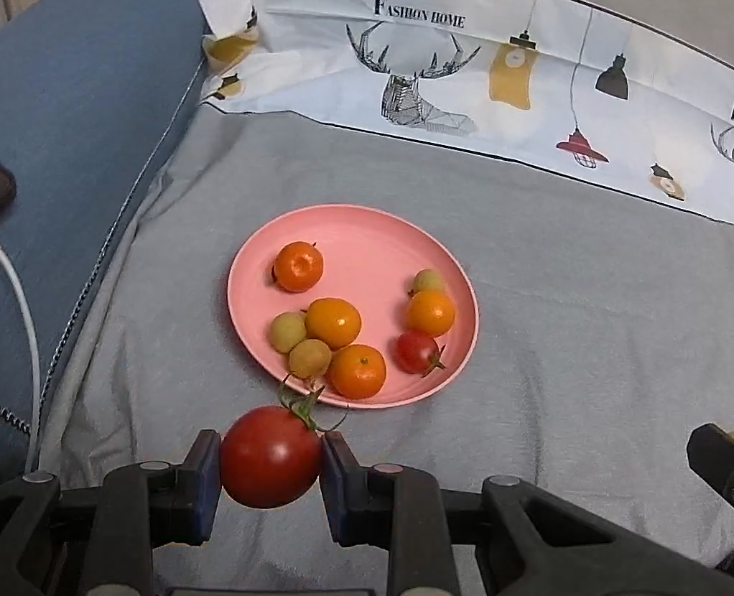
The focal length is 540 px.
the spot at pixel (183,226) distance from lens (mm):
451
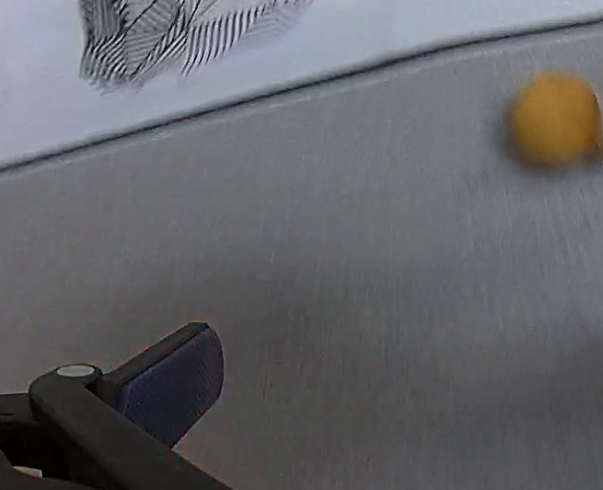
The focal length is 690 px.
the spot at pixel (492,297) distance from lens (mm):
198
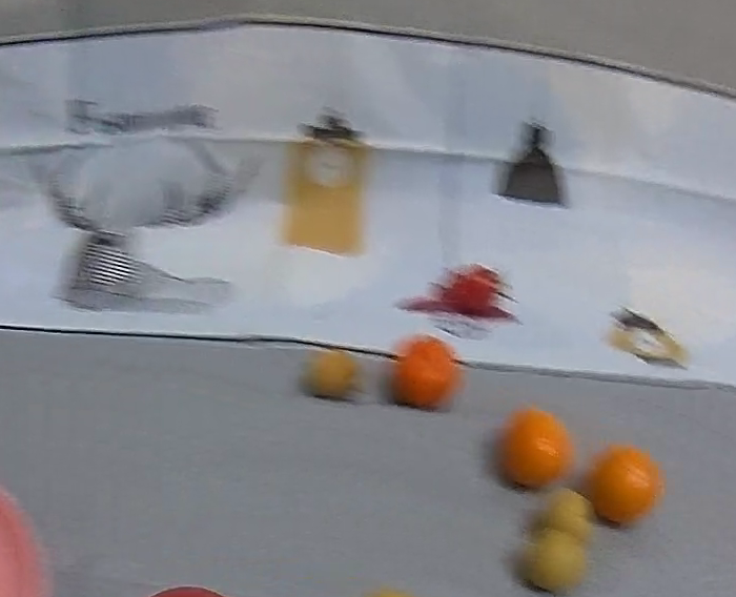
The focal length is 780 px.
the spot at pixel (675,373) distance from lens (mm):
510
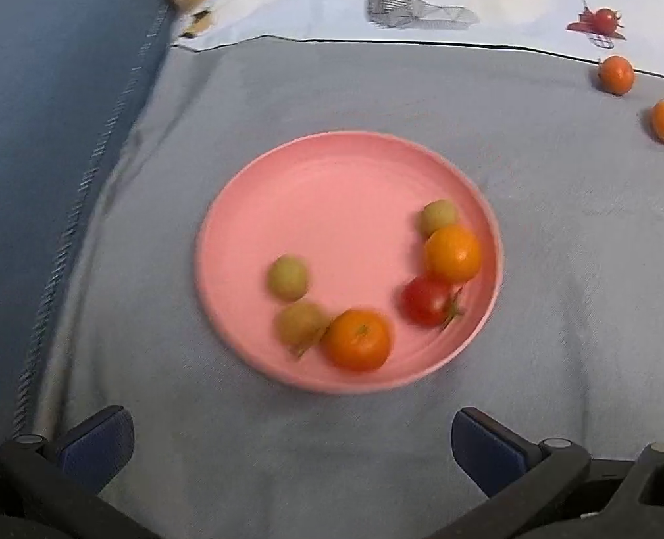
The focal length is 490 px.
the spot at pixel (20,476) distance from lens (mm):
72
